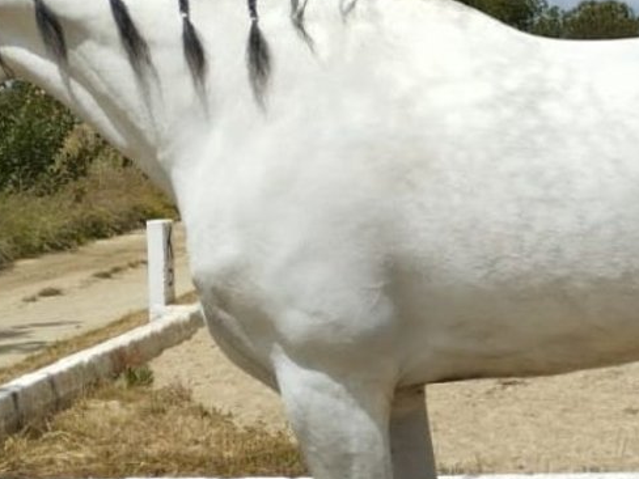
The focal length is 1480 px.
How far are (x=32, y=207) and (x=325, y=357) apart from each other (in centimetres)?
1893

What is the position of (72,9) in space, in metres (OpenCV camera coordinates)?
(-0.64, -0.60, 4.04)

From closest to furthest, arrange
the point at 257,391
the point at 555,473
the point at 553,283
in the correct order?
1. the point at 553,283
2. the point at 555,473
3. the point at 257,391

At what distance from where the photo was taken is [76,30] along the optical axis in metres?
4.05

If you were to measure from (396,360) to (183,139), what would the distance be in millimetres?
813

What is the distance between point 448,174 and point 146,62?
900mm

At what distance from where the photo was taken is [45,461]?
8.01 m

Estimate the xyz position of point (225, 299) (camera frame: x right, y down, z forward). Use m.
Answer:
(-0.23, 0.15, 3.72)

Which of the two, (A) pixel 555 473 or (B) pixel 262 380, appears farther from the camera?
(A) pixel 555 473

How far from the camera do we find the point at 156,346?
450 inches

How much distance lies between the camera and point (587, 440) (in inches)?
312

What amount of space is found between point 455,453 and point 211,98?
4244mm

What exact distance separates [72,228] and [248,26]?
1883cm

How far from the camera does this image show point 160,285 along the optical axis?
514 inches

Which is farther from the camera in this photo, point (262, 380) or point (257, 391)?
point (257, 391)

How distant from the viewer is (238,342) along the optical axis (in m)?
3.80

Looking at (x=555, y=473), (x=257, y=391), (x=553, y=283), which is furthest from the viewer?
(x=257, y=391)

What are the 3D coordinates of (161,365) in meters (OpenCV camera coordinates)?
(-1.15, 0.93, 10.99)

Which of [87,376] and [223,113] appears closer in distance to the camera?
[223,113]

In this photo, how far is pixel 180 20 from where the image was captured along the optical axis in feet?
13.0

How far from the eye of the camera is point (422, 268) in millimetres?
3595

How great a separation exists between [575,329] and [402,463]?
2.35ft

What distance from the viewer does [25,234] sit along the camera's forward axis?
2097cm
